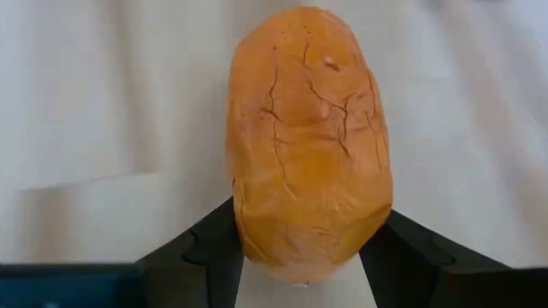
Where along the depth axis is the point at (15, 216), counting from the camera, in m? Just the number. 0.099
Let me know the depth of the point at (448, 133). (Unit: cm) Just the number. 15.8
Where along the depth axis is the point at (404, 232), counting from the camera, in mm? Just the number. 74
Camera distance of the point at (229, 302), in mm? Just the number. 79
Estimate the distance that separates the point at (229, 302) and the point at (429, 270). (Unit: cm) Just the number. 5.1
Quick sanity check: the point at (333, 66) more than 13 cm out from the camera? No.
